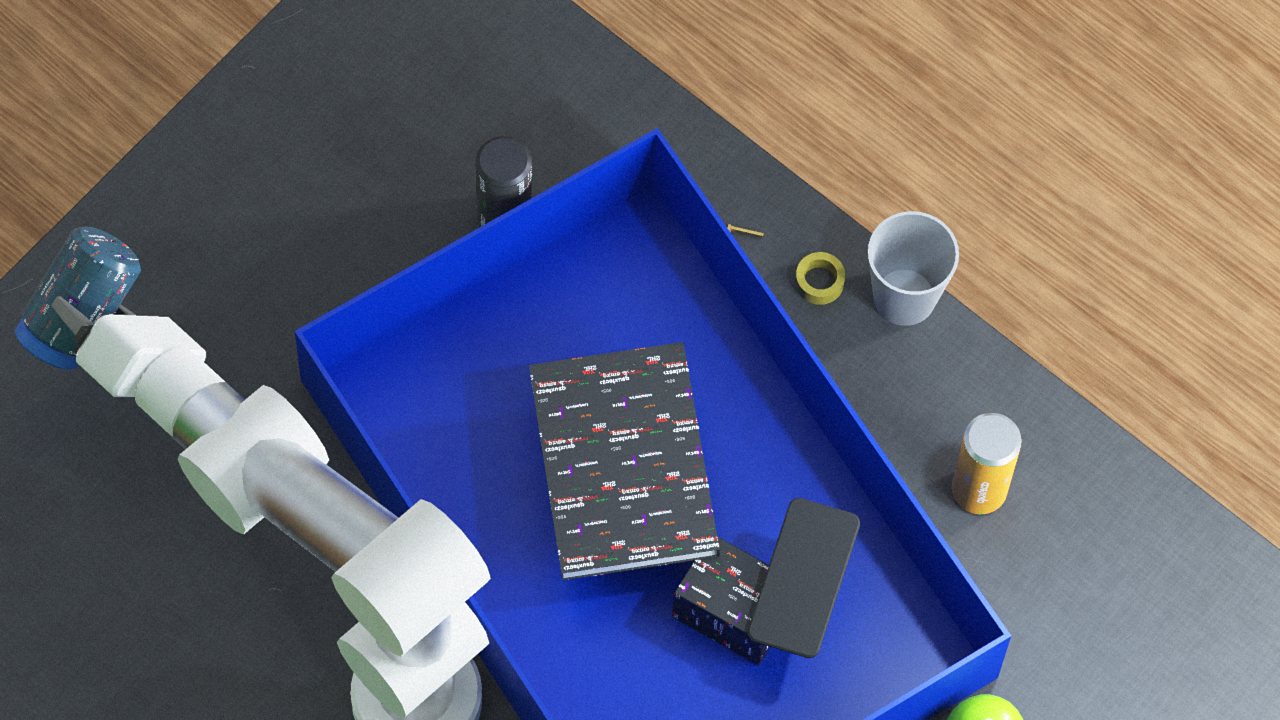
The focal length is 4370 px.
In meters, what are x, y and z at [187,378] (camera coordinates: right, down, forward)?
(-0.408, 0.017, 3.940)

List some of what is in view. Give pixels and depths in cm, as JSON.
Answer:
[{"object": "can", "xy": [986, 463], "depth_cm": 401.9}, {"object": "cup", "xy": [910, 265], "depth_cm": 422.3}]

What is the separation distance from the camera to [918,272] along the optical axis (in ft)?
13.874

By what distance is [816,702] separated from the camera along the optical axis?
4.060m

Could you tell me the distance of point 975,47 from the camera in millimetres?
5280

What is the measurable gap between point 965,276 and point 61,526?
56.13 inches

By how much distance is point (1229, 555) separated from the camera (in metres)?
4.130

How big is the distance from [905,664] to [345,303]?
62.2cm

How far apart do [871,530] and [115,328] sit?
0.741 m

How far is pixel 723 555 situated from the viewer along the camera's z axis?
13.259 ft

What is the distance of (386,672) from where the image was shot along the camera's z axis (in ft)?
12.613

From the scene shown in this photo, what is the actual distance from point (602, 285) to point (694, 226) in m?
0.107

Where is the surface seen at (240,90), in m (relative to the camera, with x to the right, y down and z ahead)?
(-0.392, -0.265, 4.292)

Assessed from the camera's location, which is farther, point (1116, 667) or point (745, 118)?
point (745, 118)

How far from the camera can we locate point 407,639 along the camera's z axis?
3.700m

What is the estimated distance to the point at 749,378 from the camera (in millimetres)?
4184

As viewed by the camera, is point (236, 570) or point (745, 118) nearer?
point (236, 570)

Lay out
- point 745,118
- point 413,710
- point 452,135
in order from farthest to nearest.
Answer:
point 745,118
point 452,135
point 413,710
